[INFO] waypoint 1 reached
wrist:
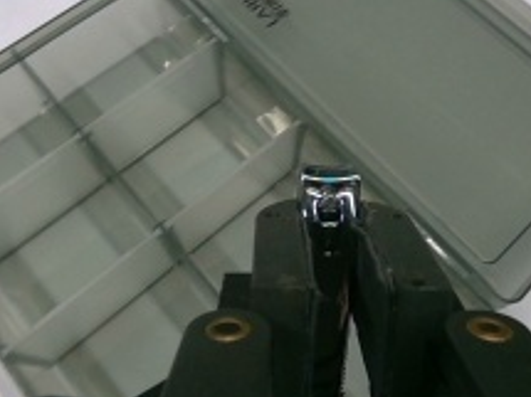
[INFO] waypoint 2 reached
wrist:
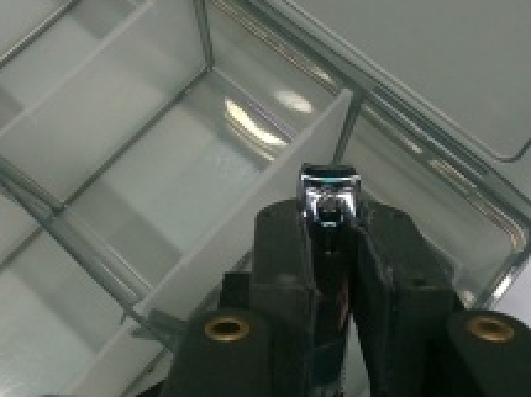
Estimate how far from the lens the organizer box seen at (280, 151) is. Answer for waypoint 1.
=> Relative to the camera, the organizer box seen at (280, 151) sits at a depth of 8.1 in.
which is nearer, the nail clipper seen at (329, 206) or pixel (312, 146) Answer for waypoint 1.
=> Out of the nail clipper seen at (329, 206) and pixel (312, 146), closest to the camera is the nail clipper seen at (329, 206).
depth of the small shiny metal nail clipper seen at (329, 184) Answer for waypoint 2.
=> Looking through the camera, the small shiny metal nail clipper seen at (329, 184) is about 3.5 in away.
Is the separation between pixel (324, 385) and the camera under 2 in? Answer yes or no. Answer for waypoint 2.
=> No.
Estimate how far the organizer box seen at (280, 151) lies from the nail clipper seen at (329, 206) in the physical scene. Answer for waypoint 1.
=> The real-world distance between the nail clipper seen at (329, 206) and the organizer box seen at (280, 151) is approximately 4.7 in.
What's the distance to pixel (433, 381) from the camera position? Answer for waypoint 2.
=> Looking through the camera, pixel (433, 381) is about 2.7 in away.
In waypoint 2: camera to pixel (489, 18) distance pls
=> Seen from the camera, pixel (489, 18) lies at a depth of 6.4 in.
